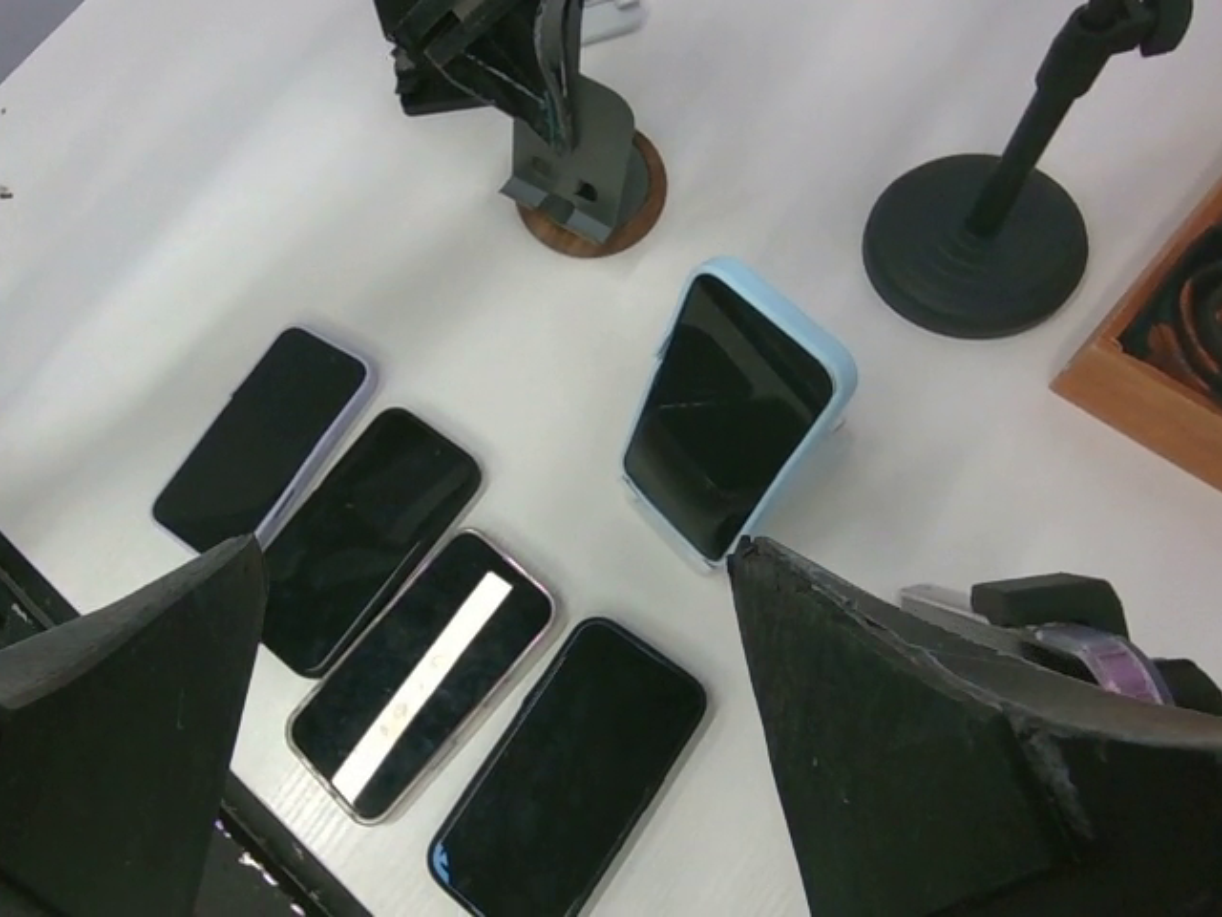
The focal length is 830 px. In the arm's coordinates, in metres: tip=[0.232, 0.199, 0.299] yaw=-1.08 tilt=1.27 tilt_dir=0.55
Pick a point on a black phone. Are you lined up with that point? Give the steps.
Black phone: at (371, 520)
Going straight down, the gripper lands at: (609, 699)
Offset right in the image ≈ -0.128 m
Offset up in the image ≈ 0.097 m
Image right, in the arm's axes = (cos(yaw), sin(yaw)) = (cos(-1.08), sin(-1.08)) = (0.471, -0.882)
Image up, in the arm's axes = (-sin(yaw), cos(yaw)) = (0.882, 0.471)
Move = offset right × image right + offset up × image up = -0.128 × (0.471, -0.882) + 0.097 × (0.882, 0.471) = (0.025, 0.159) m
New position = tip + move = (0.232, 0.199) + (0.025, 0.159) = (0.257, 0.358) m
Length of the move = √(0.025² + 0.159²) = 0.161 m
Lined up (within 0.02 m)? 0.161 ≥ 0.02, so no
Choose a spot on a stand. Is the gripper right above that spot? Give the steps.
Stand: at (972, 234)
Going straight down, the gripper lands at: (609, 699)
Offset right in the image ≈ 0.208 m
Offset up in the image ≈ 0.238 m
Image right, in the arm's axes = (cos(yaw), sin(yaw)) = (cos(-1.08), sin(-1.08)) = (0.471, -0.882)
Image up, in the arm's axes = (-sin(yaw), cos(yaw)) = (0.882, 0.471)
Move = offset right × image right + offset up × image up = 0.208 × (0.471, -0.882) + 0.238 × (0.882, 0.471) = (0.308, -0.071) m
New position = tip + move = (0.232, 0.199) + (0.308, -0.071) = (0.540, 0.128) m
Length of the move = √(0.308² + (-0.071)²) = 0.316 m
Lined up (within 0.02 m)? 0.316 ≥ 0.02, so no
